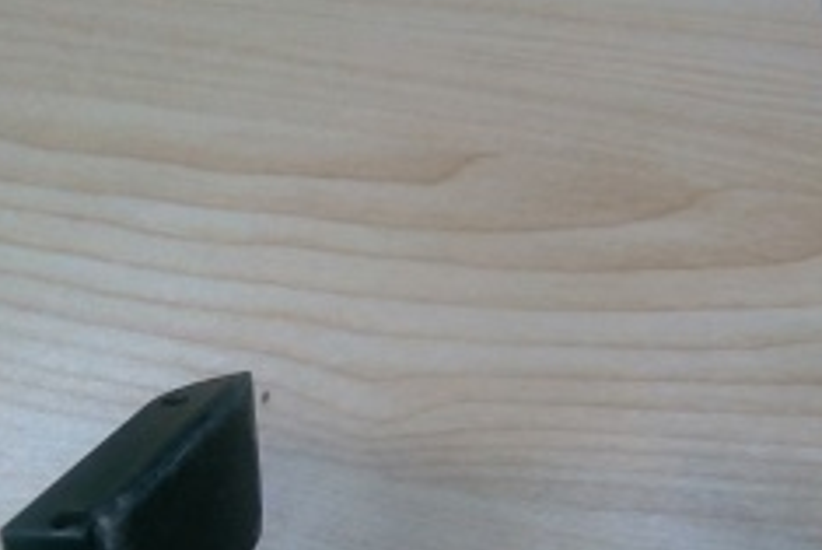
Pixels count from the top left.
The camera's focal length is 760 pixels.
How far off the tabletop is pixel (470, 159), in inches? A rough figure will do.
Measured up from the tabletop, pixel (470, 159) is at 0 inches.
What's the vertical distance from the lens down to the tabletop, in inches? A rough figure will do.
The camera is 4 inches above the tabletop.
